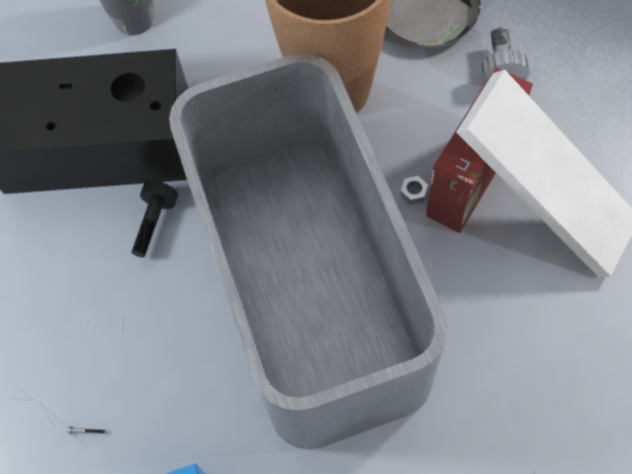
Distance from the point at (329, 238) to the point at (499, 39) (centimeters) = 23 cm
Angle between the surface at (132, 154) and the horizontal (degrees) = 90°
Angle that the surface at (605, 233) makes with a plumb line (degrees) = 52°
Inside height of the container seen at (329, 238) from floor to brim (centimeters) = 11 cm
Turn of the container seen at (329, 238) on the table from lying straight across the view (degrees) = 71°
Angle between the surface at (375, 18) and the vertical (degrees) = 4°
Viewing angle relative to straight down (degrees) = 25°
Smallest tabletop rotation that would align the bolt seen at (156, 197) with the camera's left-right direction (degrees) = 76°
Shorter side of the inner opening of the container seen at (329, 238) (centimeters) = 11 cm
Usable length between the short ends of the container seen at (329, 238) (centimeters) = 23 cm
